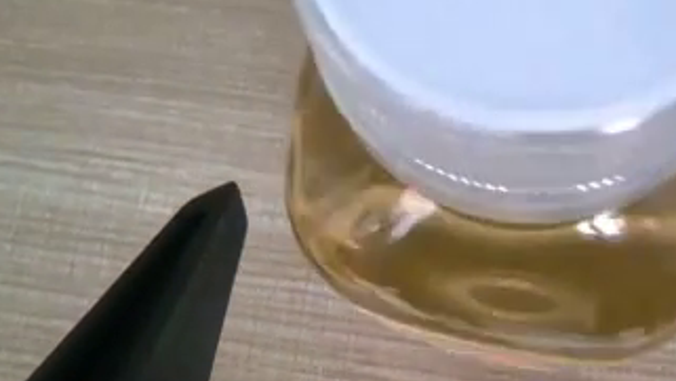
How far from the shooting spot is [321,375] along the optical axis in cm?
22.4

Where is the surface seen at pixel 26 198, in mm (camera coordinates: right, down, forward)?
(-109, 4, 270)

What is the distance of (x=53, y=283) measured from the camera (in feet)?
0.843

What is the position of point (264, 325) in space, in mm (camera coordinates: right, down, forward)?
(-23, 45, 233)

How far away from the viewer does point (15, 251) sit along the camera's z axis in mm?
264

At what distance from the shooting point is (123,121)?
0.270m

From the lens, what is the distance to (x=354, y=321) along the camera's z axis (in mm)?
227

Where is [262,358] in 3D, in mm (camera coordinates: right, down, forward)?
(-24, 55, 230)

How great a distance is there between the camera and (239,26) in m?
0.271

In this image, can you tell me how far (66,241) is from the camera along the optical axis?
0.856ft

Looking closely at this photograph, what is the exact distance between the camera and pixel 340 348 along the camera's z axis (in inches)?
8.86

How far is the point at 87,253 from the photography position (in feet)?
0.843
